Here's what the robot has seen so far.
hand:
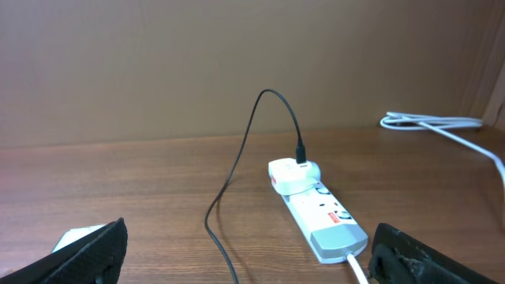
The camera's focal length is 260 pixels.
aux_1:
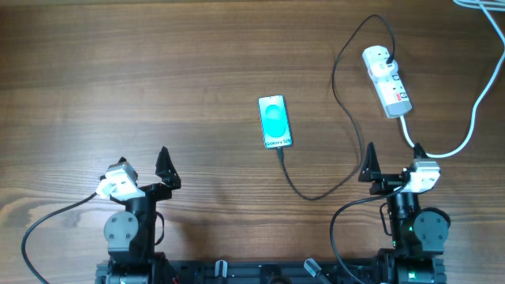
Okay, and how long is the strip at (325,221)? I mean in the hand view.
It comes to about 15.6 centimeters.
